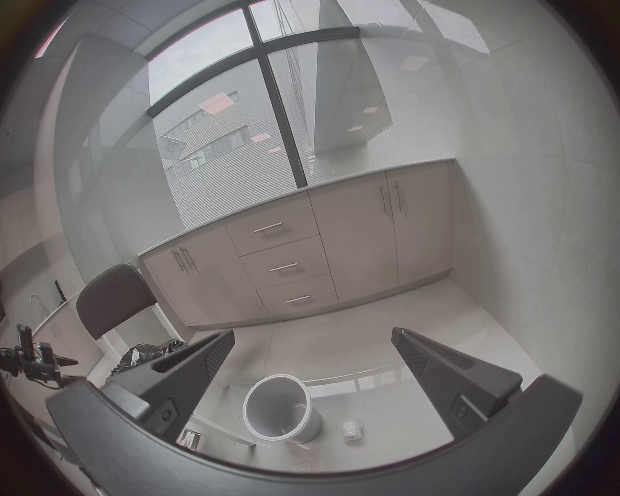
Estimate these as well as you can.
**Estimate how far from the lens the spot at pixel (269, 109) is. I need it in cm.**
Looks like 104.9 cm.

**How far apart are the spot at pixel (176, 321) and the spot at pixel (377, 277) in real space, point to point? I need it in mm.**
It comes to 1492 mm.

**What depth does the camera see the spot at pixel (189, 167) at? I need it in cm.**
119.6 cm, roughly.

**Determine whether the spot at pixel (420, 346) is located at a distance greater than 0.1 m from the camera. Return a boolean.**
False

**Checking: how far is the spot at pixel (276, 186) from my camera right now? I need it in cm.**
Its depth is about 127.5 cm.

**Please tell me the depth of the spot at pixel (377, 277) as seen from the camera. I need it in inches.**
It's about 35.7 in away.

